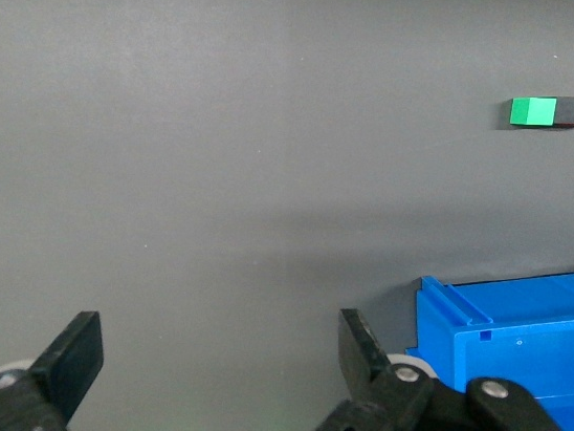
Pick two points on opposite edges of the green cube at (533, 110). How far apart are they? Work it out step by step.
True size ~ 3.6 cm
Opposite edges: (533, 98), (533, 125)
Size in pixels = 125 - 98 = 27 px
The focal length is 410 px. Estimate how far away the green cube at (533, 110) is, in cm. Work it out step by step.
Distance from the camera = focal length * true size / size in pixels = 410 * 3.6 / 27 = 54.7 cm
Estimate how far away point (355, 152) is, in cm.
56.6
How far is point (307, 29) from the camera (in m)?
0.538
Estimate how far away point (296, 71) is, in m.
0.547
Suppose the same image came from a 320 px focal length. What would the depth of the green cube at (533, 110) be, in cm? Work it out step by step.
Distance from the camera = focal length * true size / size in pixels = 320 * 3.6 / 27 = 42.7 cm
